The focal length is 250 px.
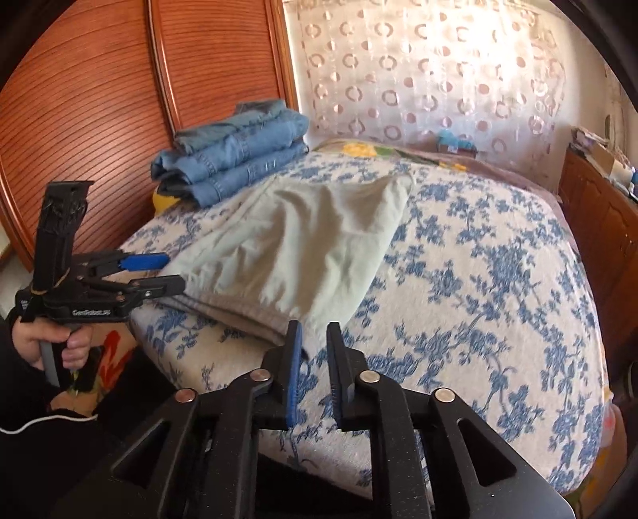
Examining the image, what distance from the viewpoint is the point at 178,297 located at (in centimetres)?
21.2

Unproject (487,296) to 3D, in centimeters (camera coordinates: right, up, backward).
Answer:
(16.0, -2.9, -18.2)

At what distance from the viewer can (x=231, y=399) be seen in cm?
6.4

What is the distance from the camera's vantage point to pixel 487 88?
1.115 m

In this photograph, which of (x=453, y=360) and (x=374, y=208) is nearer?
(x=453, y=360)

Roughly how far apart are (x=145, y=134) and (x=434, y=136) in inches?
77.50

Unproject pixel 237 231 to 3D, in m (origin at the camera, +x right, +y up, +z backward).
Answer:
(-0.088, 0.038, -0.276)

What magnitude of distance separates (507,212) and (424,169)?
0.584 ft

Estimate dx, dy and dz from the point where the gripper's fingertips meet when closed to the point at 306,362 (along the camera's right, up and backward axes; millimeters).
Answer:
(-6, -33, -38)

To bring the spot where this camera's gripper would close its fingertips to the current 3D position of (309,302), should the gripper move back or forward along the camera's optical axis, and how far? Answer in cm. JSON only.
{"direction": "forward", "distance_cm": 5.3}

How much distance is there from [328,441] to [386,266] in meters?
0.162

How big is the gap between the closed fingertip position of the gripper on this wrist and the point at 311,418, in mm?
62

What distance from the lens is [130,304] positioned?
5.78 inches

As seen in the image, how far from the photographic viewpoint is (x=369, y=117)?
1.812 m

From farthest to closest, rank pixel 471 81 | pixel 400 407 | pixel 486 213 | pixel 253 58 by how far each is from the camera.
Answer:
pixel 471 81, pixel 253 58, pixel 486 213, pixel 400 407

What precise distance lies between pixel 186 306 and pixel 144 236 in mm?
233

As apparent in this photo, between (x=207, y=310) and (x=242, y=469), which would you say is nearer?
(x=242, y=469)

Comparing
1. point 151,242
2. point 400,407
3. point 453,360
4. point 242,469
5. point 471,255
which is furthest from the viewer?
point 151,242

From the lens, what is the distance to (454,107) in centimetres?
138.7

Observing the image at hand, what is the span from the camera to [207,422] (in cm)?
6.2

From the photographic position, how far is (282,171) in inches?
17.63

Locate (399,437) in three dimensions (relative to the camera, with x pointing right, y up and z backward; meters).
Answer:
(0.022, -0.044, -0.049)

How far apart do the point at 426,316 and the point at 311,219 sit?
164mm

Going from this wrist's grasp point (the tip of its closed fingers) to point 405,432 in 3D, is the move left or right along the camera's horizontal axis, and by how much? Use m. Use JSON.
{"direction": "right", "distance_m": 0.024}

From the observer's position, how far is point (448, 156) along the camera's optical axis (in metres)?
1.127

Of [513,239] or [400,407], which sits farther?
[513,239]

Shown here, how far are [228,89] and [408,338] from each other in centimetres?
116.0
